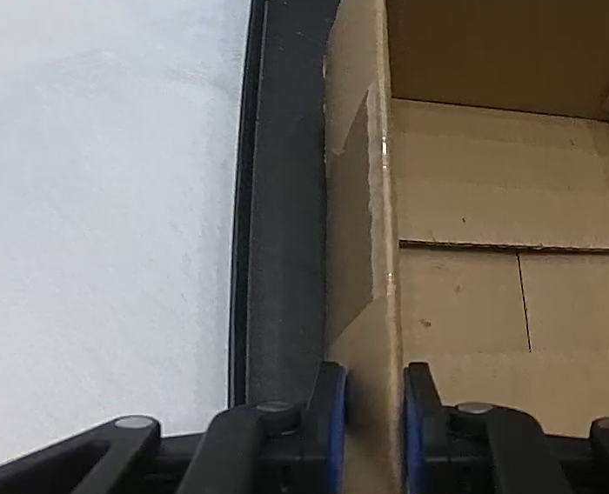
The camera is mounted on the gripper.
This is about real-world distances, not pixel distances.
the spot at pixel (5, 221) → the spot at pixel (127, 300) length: 6.6 cm.
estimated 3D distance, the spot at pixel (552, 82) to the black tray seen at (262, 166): 12.4 cm.
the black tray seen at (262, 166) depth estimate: 26.6 cm.
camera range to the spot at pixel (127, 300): 24.0 cm.
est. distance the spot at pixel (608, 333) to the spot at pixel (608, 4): 12.5 cm.
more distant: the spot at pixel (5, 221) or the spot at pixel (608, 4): The spot at pixel (5, 221).
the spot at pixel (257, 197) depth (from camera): 26.1 cm.
